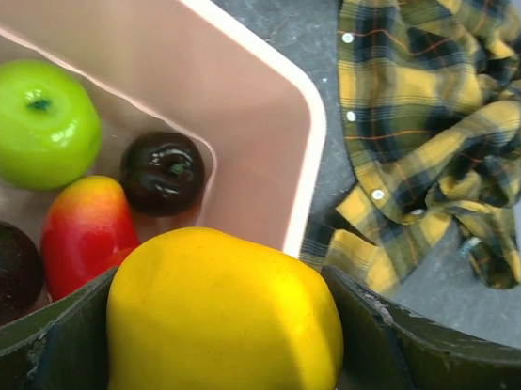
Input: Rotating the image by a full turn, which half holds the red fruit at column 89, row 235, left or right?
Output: left
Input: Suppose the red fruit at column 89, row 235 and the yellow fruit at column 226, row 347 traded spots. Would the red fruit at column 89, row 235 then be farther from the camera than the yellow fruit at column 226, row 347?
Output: no
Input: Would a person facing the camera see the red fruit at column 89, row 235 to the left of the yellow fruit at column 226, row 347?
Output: no
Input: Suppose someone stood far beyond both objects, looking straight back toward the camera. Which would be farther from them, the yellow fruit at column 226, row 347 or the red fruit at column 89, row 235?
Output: the yellow fruit
